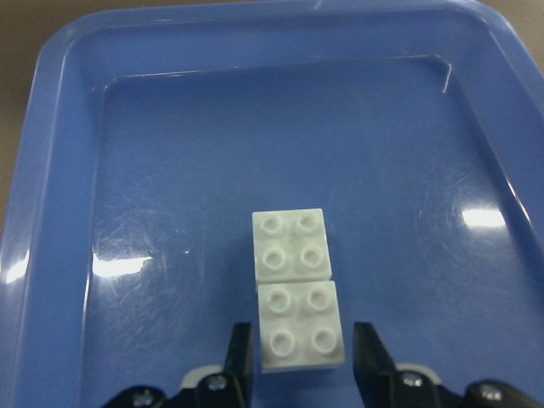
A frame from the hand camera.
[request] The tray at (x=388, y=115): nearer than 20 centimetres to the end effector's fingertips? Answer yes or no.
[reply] yes
